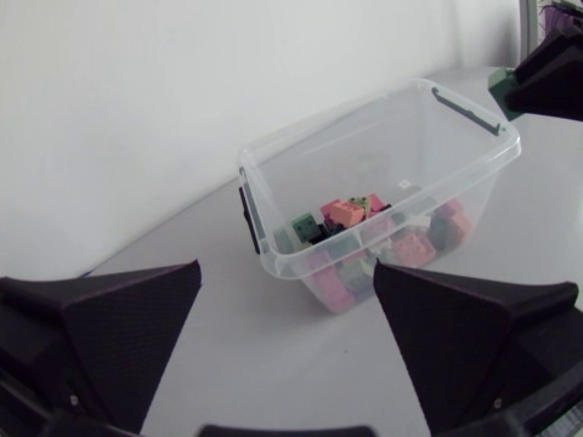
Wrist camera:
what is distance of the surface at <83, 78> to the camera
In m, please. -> 0.336 metres
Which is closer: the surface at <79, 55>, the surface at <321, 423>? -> the surface at <321, 423>
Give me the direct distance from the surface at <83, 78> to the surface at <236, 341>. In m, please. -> 0.508 metres
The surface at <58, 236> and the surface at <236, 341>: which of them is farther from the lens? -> the surface at <58, 236>
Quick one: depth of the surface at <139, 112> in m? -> 0.429 metres
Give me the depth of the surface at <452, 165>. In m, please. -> 0.331 metres
